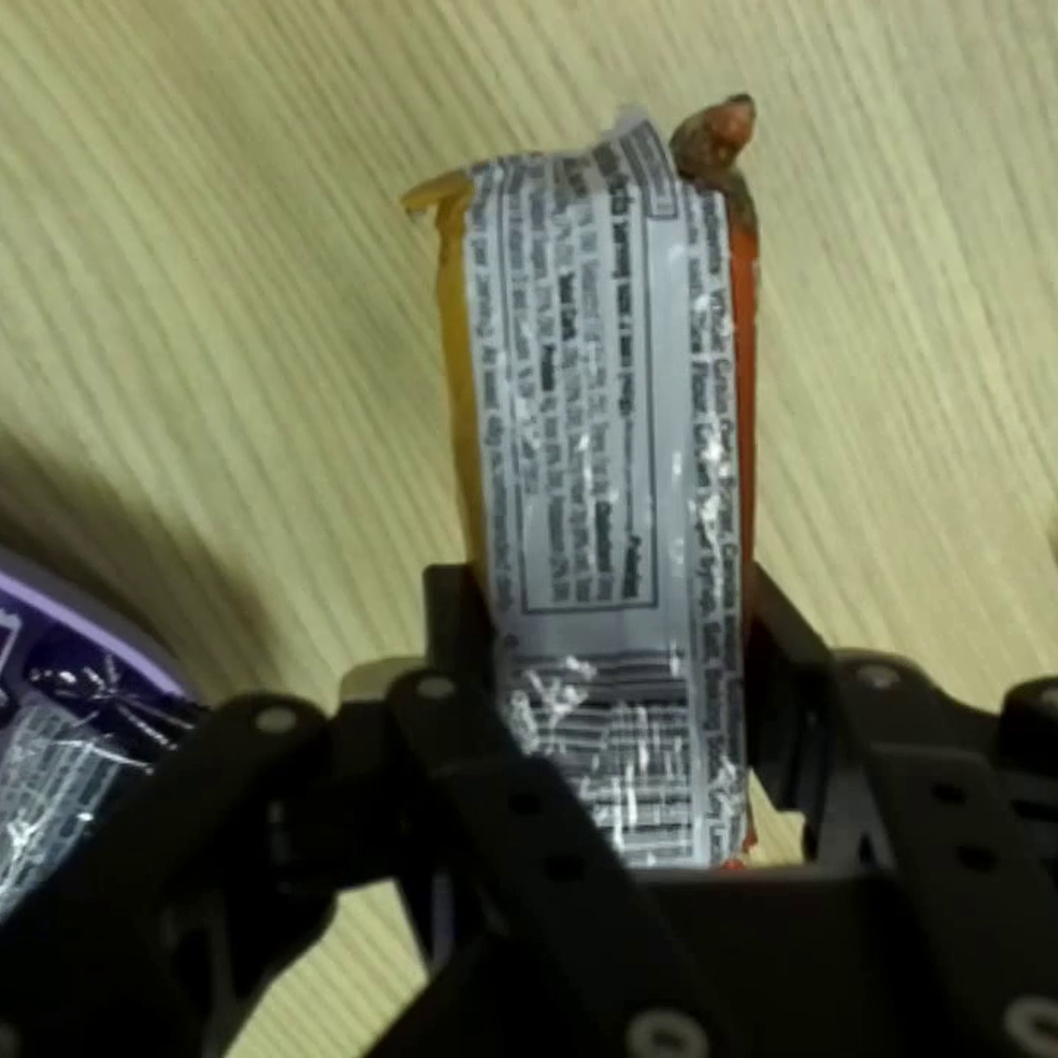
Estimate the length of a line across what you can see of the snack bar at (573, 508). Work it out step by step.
Real span ≈ 3.9 cm
Edges: (466, 528), (751, 476)
Span in the image = √((751 - 466)² + (528 - 476)²) = 290 px
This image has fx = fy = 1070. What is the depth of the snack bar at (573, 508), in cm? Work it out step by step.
Depth = focal length · real span / span in the image = 1070 · 3.9 / 290 = 14.4 cm
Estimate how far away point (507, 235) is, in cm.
13.8
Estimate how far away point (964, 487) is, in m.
0.245
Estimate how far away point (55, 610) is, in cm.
21.6
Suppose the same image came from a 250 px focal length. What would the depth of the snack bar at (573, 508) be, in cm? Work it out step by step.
Depth = focal length · real span / span in the image = 250 · 3.9 / 290 = 3.4 cm
